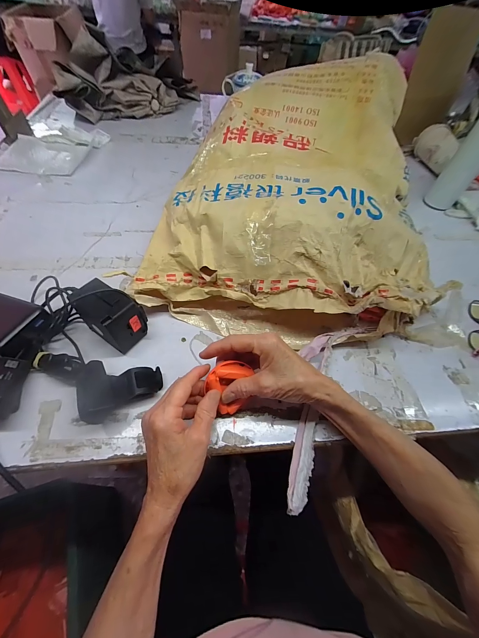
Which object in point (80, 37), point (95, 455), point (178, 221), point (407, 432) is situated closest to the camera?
point (95, 455)

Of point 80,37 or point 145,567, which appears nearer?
point 145,567

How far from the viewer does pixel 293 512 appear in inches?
9.86

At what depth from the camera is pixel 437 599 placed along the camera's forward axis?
1.180 ft

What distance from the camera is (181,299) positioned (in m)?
0.374

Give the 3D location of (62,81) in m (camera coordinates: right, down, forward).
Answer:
(-0.480, -0.644, 0.681)

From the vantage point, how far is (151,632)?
24.1 centimetres

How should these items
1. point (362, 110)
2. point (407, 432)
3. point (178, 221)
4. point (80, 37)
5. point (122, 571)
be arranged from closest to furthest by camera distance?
point (122, 571) < point (407, 432) < point (178, 221) < point (362, 110) < point (80, 37)

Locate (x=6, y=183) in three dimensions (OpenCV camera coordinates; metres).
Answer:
(-0.518, -0.302, 0.561)

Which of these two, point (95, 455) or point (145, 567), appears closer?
point (145, 567)

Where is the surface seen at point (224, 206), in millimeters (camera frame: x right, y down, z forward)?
(-22, -160, 357)

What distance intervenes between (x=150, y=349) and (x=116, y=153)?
0.617 m

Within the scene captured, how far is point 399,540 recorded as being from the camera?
2.450 ft

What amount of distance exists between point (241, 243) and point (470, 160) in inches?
22.96

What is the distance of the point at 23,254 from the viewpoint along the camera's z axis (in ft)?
1.464

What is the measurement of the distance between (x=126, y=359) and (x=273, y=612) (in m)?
0.481

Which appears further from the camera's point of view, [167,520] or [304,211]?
[304,211]

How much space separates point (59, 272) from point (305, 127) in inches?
21.39

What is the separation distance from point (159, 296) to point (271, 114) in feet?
1.472

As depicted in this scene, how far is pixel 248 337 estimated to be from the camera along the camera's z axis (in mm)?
273

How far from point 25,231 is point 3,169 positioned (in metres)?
0.251

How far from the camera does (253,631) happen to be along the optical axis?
0.977ft

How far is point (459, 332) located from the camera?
15.89 inches
